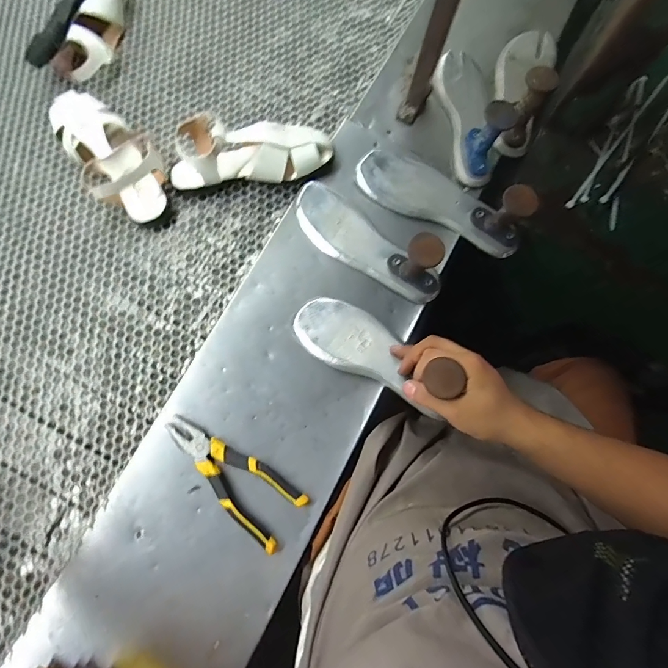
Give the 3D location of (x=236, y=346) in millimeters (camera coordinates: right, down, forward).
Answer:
(-134, 17, 539)

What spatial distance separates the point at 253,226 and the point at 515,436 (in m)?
0.461

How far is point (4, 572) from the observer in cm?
48.5

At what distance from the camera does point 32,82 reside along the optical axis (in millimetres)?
664

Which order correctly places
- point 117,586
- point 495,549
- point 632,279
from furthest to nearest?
point 632,279
point 117,586
point 495,549

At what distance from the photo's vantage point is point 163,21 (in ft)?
2.290

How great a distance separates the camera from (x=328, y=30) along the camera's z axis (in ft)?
2.314

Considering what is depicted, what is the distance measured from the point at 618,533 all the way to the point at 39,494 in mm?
640

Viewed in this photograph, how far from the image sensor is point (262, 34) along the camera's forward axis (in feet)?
2.291

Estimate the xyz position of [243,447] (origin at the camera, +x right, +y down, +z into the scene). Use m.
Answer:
(-0.117, 0.147, 0.505)

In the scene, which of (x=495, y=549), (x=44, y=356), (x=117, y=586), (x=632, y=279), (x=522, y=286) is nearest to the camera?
(x=495, y=549)

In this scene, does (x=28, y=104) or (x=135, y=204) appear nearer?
(x=135, y=204)

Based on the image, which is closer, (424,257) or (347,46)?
(424,257)

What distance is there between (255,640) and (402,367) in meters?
0.364

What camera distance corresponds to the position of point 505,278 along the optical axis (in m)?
0.839

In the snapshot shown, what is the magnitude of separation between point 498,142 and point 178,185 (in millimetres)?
503

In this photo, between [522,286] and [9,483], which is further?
[522,286]

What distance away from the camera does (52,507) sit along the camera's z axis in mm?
505

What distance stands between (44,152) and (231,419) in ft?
1.758

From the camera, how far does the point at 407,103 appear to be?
62.9 cm

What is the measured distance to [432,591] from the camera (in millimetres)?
321

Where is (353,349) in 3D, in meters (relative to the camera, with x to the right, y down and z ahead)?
(0.027, 0.021, 0.526)

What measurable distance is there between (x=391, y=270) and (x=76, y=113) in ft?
1.726
